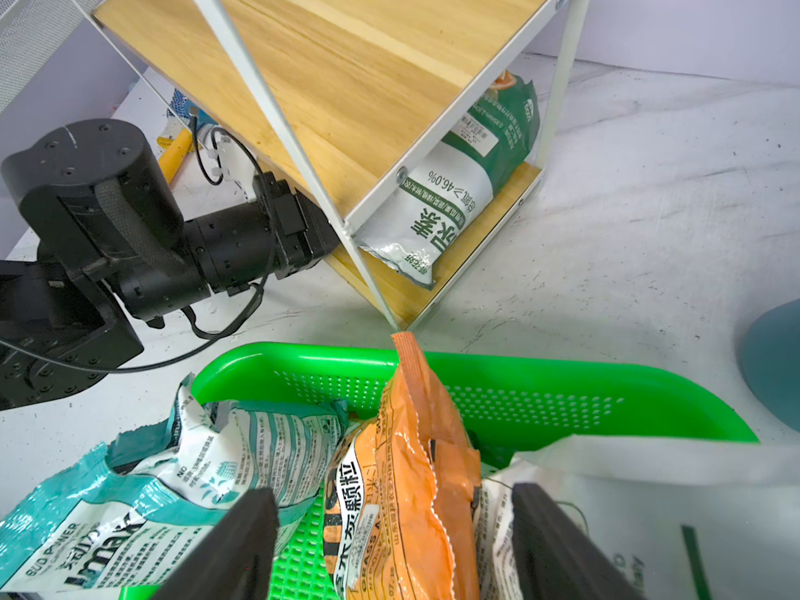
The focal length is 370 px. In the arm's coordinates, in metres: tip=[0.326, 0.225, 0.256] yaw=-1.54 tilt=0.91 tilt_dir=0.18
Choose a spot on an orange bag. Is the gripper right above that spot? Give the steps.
Orange bag: pixel (403, 484)
Where the gripper would land: (423, 494)
Error right in the picture ≈ -0.010 m
Error up in the picture ≈ 0.004 m
Picture right, in the arm's axes = (cos(yaw), sin(yaw)) = (cos(-1.54), sin(-1.54)) = (0.031, -1.000)
Picture up, in the arm's axes = (-sin(yaw), cos(yaw)) = (1.000, 0.031)
Move = error right * picture right + error up * picture up = -0.010 * (0.031, -1.000) + 0.004 * (1.000, 0.031) = (0.004, 0.010) m
Goal = tip + move = (0.326, 0.225) + (0.004, 0.010) = (0.330, 0.235) m
Length of the move = sqrt(0.004^2 + 0.010^2) = 0.011 m
Lined up (within 0.02 m)? 0.011 < 0.02, so yes
